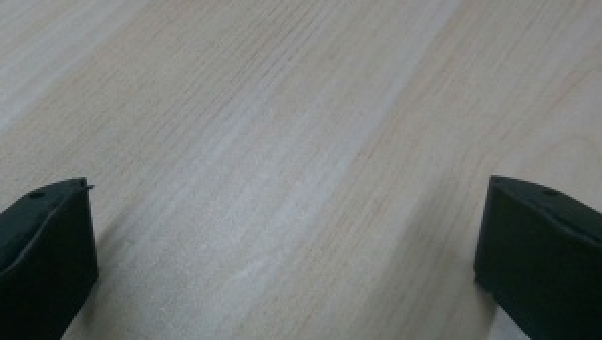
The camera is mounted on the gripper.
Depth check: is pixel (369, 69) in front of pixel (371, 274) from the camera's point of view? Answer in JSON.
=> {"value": false}
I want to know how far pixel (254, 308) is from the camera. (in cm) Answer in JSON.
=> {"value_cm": 9.9}
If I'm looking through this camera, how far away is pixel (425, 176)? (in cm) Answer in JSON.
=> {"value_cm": 12.1}
